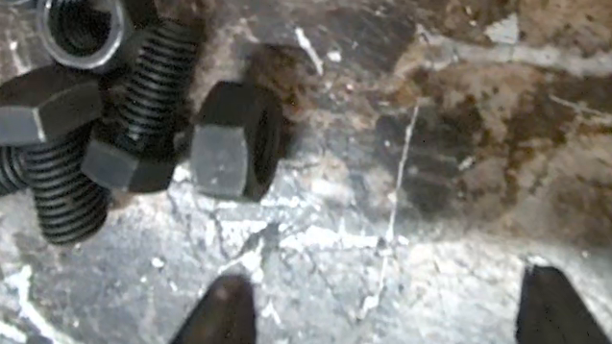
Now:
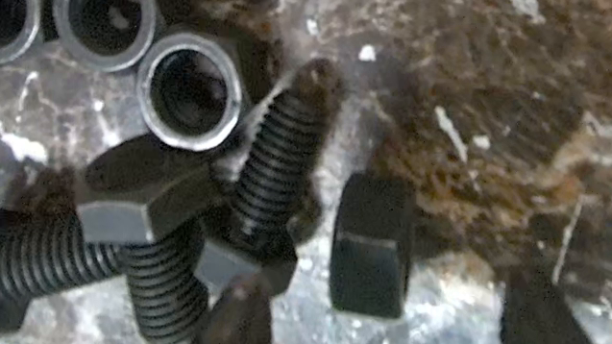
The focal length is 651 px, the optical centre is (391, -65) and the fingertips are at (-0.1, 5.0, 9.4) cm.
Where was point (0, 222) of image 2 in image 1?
out of view
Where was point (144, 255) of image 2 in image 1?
[42, 159]
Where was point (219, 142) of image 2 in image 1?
[106, 61]
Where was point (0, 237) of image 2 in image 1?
out of view
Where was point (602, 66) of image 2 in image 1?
out of view
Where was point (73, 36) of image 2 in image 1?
out of view
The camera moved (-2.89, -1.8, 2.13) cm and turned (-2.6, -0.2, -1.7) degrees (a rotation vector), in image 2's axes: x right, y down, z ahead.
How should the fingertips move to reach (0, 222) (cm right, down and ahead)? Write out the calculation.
Match in image 1: out of view, so can't triangulate
Depth by eye ≈ 12.6 cm
Right of the camera ≈ -7.6 cm
Down from the camera ≈ 5.2 cm
Offset = (right, down, depth) − fingertips = (-7.6, 5.2, 12.6) − (-0.1, 5.0, 9.4) = (-7.5, 0.2, 3.2) cm
Is that point where the fingertips would close? no
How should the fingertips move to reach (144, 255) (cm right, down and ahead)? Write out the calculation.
Match in image 1: (42, 159)
Lens distortion: small
Corrected for the turn = (42, 159) rotated by (2.6, 0.2, 1.7) degrees = (44, 116)
Parallax in y = 116 − 255 = -139 px
Pixels from centre = 116 − (-65) = 181 px
Depth = (focal length × move down − pixels from centre × move ahead) ÷ parallax = (651 × (-1.8) − 181 × 2.13) ÷ (-139) = (-1171.8 − 385.53) ÷ (-139) = -1557.33 ÷ (-139) = 11.2 cm
Right of the camera ≈ -4.3 cm
Down from the camera ≈ 5.2 cm
Offset = (right, down, depth) − fingertips = (-4.3, 5.2, 11.2) − (-0.1, 5.0, 9.4) = (-4.2, 0.2, 1.8) cm
Is that point where the fingertips would close? no
